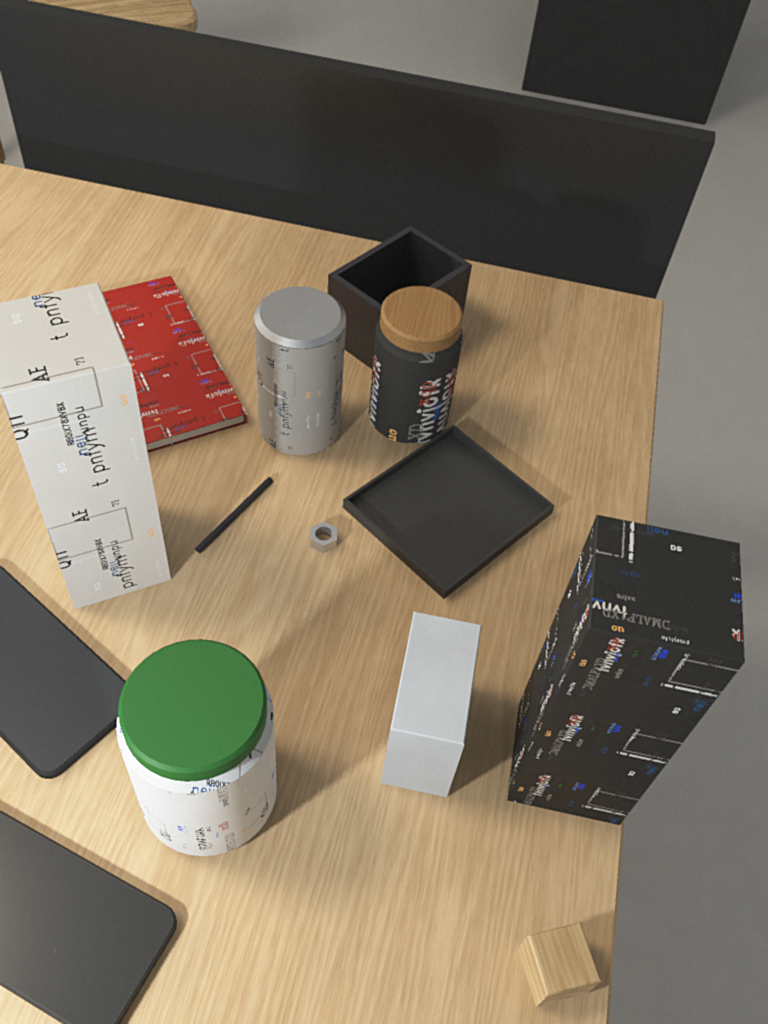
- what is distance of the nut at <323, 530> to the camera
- 710 millimetres.
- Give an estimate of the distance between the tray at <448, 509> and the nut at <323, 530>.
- 99 millimetres.
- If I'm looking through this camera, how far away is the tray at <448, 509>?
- 733 millimetres.
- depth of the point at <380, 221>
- 1047 millimetres.
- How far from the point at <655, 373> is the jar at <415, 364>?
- 266 millimetres.
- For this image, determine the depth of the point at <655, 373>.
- 849 millimetres.
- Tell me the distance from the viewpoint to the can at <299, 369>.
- 680 millimetres.
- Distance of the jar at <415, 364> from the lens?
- 700 millimetres.
